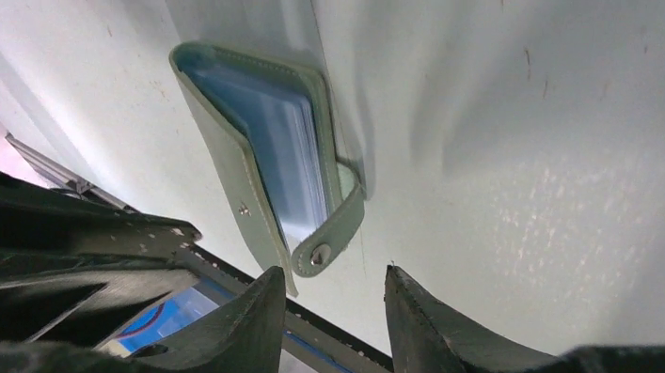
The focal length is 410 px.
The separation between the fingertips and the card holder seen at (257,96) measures 7 centimetres.
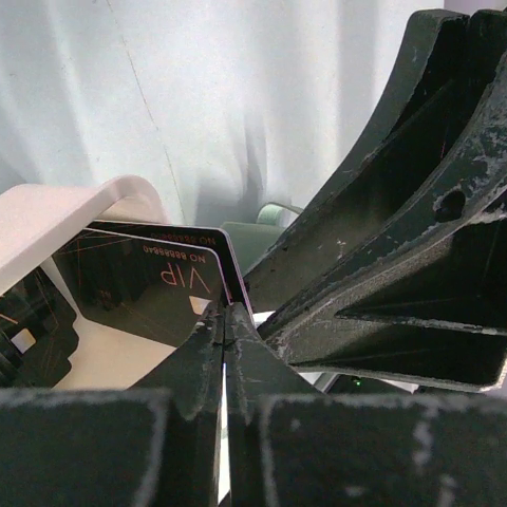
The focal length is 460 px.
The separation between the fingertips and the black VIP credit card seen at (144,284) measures 3 centimetres.
